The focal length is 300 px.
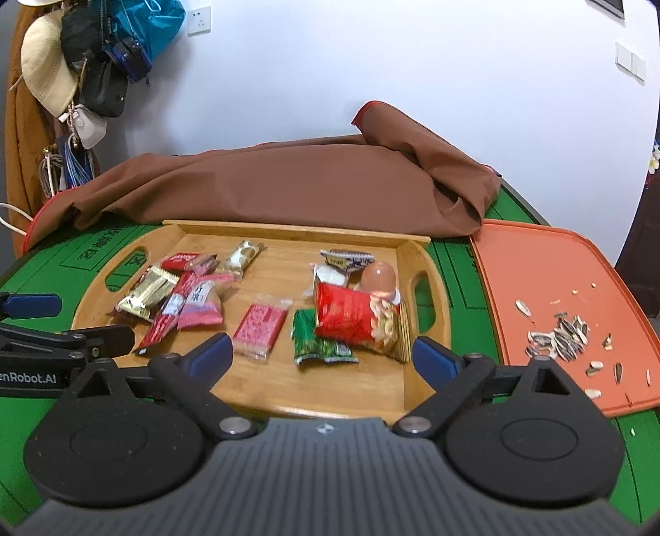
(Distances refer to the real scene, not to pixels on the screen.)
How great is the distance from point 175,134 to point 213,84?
233 mm

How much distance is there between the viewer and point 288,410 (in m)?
0.18

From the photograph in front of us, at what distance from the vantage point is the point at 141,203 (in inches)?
17.47

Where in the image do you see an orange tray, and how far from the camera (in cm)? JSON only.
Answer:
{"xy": [545, 268], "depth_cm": 35.2}

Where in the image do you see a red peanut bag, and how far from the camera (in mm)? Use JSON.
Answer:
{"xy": [358, 319], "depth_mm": 229}

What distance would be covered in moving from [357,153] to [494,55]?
0.61 m

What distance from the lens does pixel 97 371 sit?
0.226 feet

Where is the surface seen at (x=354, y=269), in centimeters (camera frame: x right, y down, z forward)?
(2.8, 0.7, 30.4)

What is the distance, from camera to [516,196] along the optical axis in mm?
578

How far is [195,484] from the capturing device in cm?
3.8

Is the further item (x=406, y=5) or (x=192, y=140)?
(x=192, y=140)

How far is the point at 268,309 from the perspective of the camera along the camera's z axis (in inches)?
11.04

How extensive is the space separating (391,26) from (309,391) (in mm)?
897

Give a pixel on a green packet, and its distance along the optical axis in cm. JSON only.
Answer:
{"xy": [315, 342], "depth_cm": 23.1}

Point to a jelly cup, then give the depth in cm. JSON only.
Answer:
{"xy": [380, 280], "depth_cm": 28.3}

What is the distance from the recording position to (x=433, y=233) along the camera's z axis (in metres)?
0.41

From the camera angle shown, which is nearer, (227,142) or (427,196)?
(427,196)

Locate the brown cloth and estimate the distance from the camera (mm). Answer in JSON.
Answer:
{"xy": [288, 186], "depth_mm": 453}

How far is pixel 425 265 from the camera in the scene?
0.31m

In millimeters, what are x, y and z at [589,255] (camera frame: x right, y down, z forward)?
(435, -11, 370)

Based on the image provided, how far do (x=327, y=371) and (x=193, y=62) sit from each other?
100.7 centimetres
